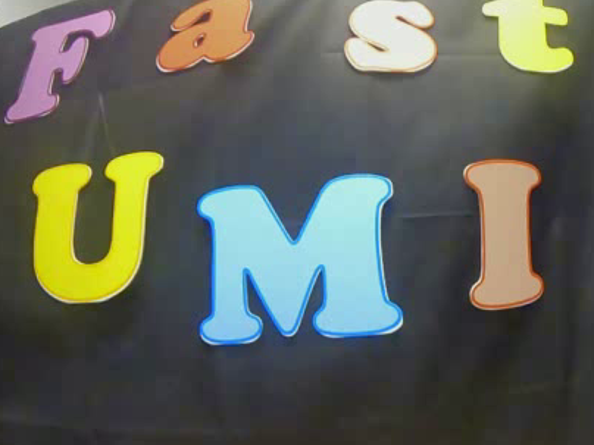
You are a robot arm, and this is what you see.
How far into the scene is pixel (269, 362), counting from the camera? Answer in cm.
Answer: About 73.4 centimetres
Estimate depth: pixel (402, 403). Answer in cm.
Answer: About 71.3 centimetres
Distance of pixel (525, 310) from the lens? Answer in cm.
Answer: About 73.3 centimetres
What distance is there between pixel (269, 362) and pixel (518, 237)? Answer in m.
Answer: About 0.475 metres
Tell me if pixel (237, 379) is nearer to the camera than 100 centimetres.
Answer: Yes
